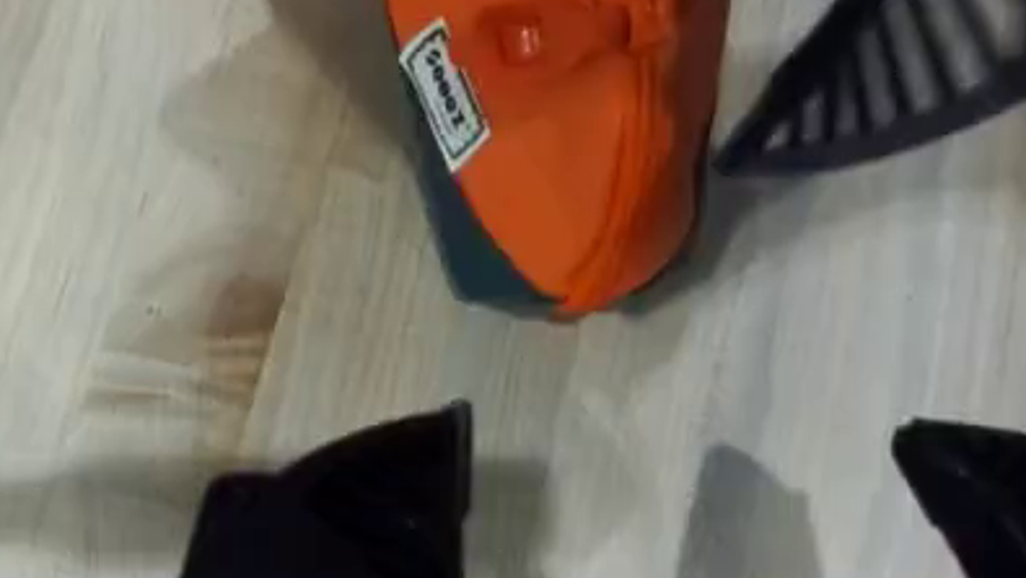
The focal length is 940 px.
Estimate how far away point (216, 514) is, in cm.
16.1
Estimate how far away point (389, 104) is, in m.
0.304
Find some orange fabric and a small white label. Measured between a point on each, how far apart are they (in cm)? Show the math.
Orange fabric: at (589, 50), depth ≈ 22.4 cm
Small white label: at (444, 89), depth ≈ 26.3 cm
Gap across the image ≈ 3.6 cm
Depth gap = 26.3 − 22.4 = 3.9 cm
Straight-line distance = √(gap across the image² + depth gap²) = √(3.6² + 3.9²) = 5.3 cm
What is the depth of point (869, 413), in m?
0.314
